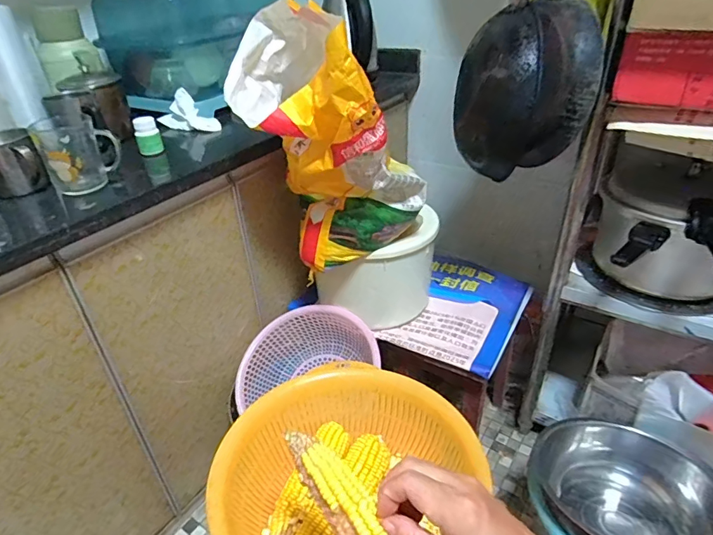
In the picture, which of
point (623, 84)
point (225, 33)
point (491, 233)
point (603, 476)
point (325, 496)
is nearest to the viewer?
point (325, 496)

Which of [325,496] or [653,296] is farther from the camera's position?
[653,296]

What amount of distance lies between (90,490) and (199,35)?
0.97 metres

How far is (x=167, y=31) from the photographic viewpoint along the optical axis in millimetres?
1011

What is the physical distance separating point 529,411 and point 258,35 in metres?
1.04

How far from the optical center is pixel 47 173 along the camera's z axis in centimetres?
70.2

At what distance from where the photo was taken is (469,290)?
1.17 m

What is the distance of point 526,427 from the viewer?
1214 millimetres

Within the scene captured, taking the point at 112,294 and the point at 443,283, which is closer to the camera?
the point at 112,294

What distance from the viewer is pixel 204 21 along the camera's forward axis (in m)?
1.04

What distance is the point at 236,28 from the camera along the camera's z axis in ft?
3.61

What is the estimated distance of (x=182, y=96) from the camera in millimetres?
957

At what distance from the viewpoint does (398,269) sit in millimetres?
1187

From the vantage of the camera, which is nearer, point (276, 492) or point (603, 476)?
point (276, 492)

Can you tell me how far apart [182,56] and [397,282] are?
2.354 feet

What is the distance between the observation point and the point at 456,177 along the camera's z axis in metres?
1.44

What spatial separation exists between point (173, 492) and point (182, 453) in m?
0.09

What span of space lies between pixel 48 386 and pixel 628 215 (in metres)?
1.04

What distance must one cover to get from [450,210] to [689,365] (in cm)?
73.3

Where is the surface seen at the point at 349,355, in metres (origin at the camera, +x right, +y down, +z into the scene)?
(-0.018, 0.205, 1.075)

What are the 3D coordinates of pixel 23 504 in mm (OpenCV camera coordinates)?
(-532, 378, 712)

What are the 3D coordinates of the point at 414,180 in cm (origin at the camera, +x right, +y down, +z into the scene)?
(10.3, -15.7, 84.6)

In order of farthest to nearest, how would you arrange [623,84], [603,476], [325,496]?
[603,476]
[623,84]
[325,496]
